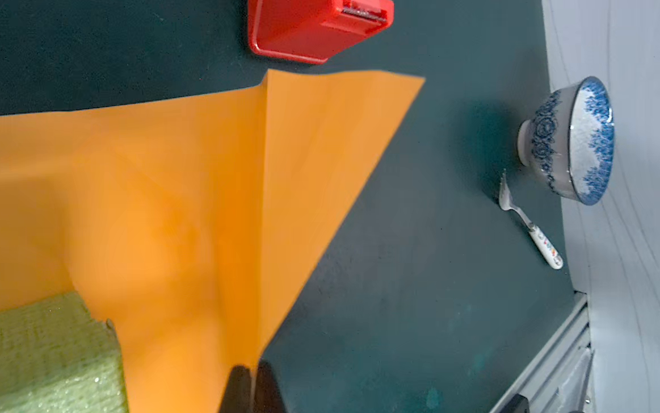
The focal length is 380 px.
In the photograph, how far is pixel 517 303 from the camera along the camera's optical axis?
1.570 ft

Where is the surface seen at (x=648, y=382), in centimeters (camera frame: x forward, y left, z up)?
(60.6, -39.1, -20.4)

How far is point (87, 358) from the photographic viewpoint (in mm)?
106

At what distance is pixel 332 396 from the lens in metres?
0.287

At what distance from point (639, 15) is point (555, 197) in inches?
7.83

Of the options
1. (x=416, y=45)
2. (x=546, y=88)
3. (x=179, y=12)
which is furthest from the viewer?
(x=546, y=88)

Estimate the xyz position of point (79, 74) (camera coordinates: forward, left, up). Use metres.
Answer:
(0.153, 0.116, 0.057)

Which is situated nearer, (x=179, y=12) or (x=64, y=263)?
(x=64, y=263)

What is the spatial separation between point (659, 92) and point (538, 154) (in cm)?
17.5

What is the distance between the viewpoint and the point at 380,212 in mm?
309

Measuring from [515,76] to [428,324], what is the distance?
10.47 inches

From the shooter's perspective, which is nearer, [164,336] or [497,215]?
[164,336]

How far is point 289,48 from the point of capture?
0.213 meters

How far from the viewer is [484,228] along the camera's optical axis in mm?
421

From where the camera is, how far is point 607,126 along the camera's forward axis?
46.5cm

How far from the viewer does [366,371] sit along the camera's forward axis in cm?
31.1

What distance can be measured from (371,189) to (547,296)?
1.120ft

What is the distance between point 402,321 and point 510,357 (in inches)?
7.87

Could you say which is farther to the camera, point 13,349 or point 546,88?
point 546,88

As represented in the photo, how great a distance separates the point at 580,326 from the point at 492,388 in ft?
0.760

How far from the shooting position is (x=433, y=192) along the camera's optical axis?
356mm

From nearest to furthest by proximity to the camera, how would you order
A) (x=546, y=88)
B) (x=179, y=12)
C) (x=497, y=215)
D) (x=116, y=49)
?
(x=116, y=49), (x=179, y=12), (x=497, y=215), (x=546, y=88)

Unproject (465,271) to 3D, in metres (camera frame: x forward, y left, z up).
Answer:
(0.400, -0.120, -0.054)
